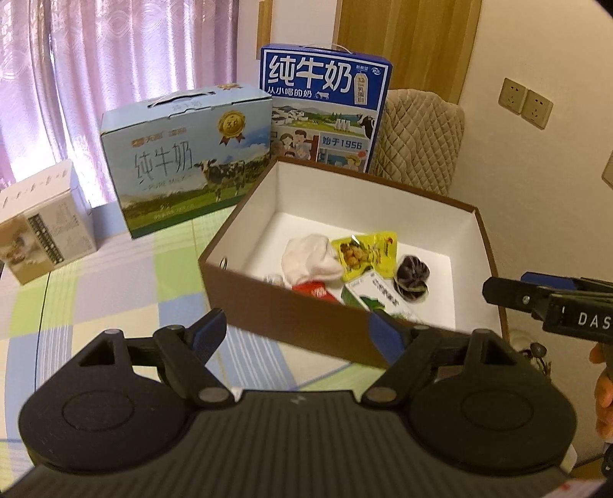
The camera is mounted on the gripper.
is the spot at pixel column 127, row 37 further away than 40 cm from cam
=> yes
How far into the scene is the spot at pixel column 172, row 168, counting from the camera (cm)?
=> roughly 40.7 cm
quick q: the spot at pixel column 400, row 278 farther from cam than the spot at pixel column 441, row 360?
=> yes
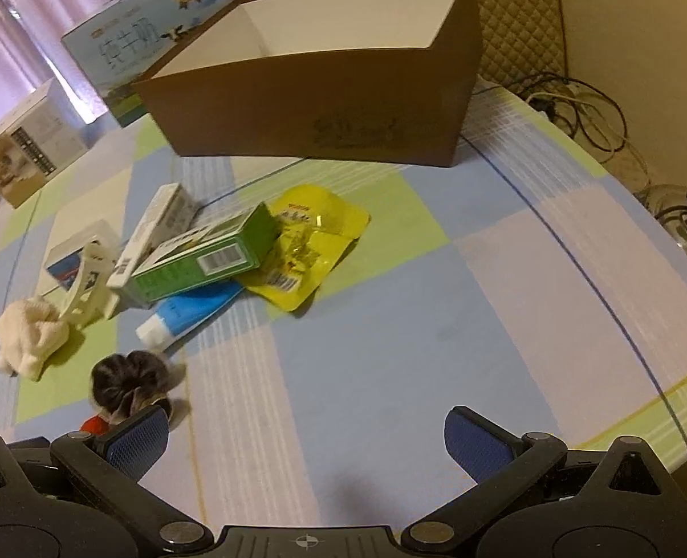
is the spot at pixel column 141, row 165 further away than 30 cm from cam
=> yes
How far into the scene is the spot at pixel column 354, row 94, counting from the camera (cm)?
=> roughly 33.3 cm
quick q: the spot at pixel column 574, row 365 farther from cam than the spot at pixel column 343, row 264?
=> no
